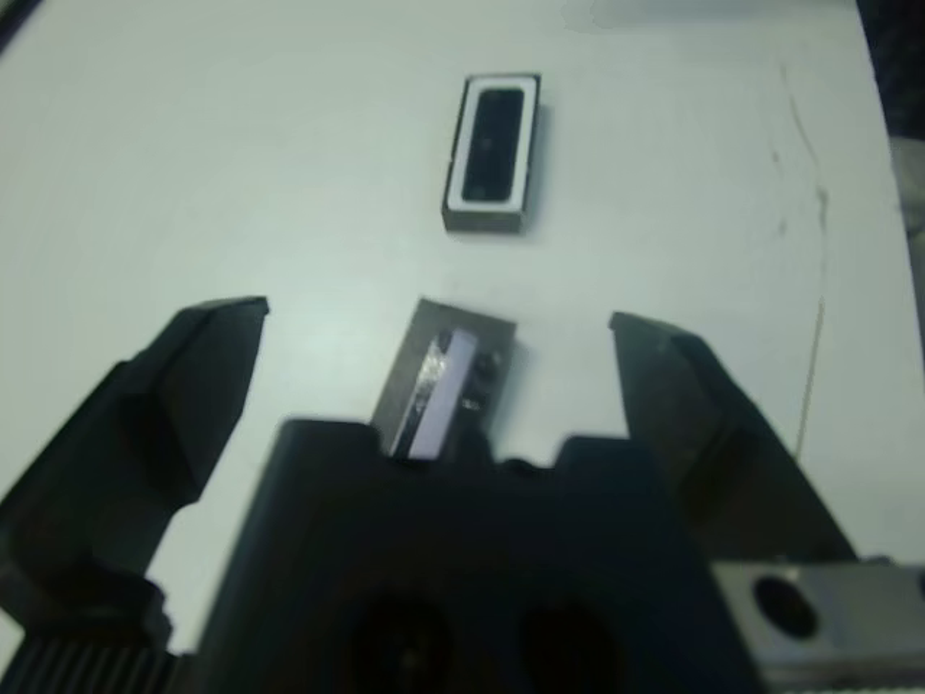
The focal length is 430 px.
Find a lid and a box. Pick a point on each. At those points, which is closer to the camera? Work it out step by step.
Lid: pixel (444, 380), depth ≈ 20.9 cm
Box: pixel (495, 149), depth ≈ 24.9 cm
Depths: 20.9 < 24.9
Closer to the camera: lid
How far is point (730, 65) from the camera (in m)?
0.265
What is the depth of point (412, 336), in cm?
22.1
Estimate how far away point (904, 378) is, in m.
0.190
